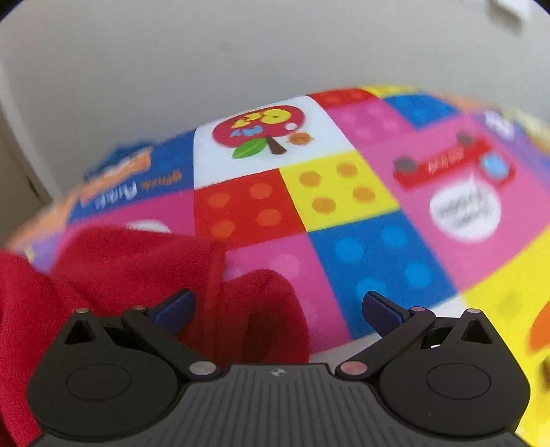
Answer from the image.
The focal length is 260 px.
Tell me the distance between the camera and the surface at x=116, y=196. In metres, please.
about 0.278 m
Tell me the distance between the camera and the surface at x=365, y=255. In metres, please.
about 0.184 m
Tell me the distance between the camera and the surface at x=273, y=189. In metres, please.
about 0.245 m
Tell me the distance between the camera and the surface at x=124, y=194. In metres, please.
about 0.277 m
